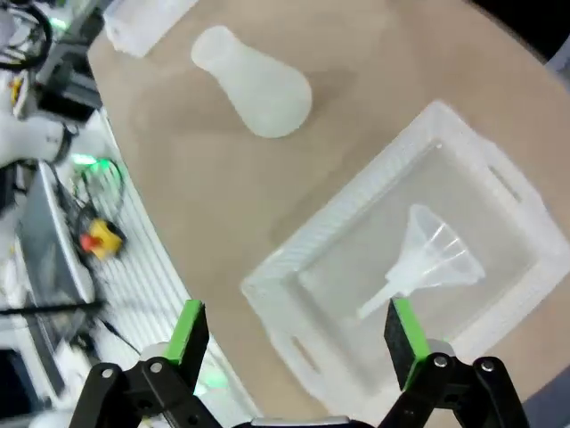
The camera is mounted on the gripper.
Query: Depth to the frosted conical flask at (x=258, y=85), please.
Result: 33.7 centimetres
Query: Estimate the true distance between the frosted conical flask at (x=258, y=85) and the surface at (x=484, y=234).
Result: 30.5 centimetres
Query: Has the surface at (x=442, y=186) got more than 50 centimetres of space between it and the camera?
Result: No
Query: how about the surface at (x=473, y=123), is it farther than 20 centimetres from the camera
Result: Yes
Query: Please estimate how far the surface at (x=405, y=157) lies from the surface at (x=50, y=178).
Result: 107.2 centimetres
